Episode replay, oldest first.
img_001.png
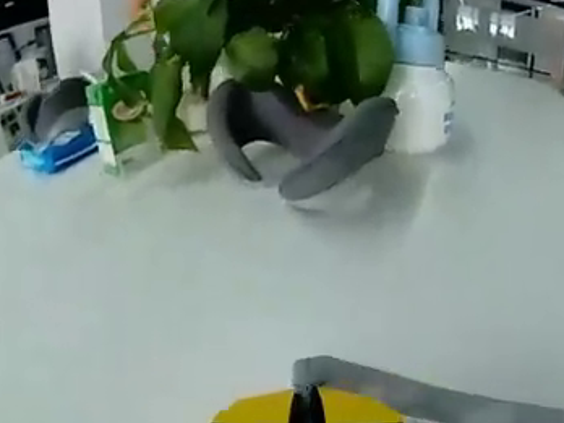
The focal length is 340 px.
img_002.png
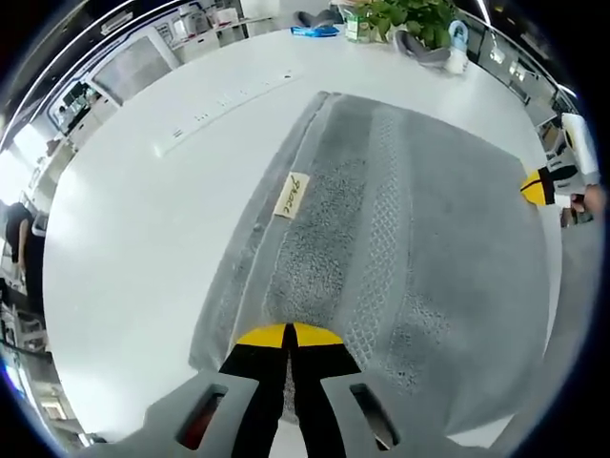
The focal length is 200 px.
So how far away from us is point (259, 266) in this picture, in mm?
132 millimeters
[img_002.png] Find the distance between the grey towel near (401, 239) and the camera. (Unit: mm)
130 millimeters
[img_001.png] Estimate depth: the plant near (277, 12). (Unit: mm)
266 millimeters
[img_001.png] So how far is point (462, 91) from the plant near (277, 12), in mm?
563 millimeters
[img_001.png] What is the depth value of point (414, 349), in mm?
149 millimeters
